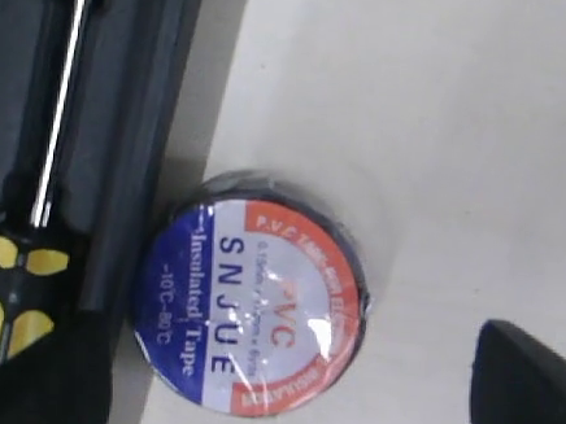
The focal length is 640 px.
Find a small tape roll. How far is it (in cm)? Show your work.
Position in the image: (251, 296)
Edges: (166, 380), (334, 221)
Size in pixels = sqrt((334 - 166)^2 + (380 - 221)^2) = 231 px
Real size ≈ 5.1 cm
Distance from the camera = focal length * real size / size in pixels = 640 * 5.1 / 231 = 14.1 cm
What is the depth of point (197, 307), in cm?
13.9
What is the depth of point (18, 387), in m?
0.086
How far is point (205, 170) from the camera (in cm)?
14.8
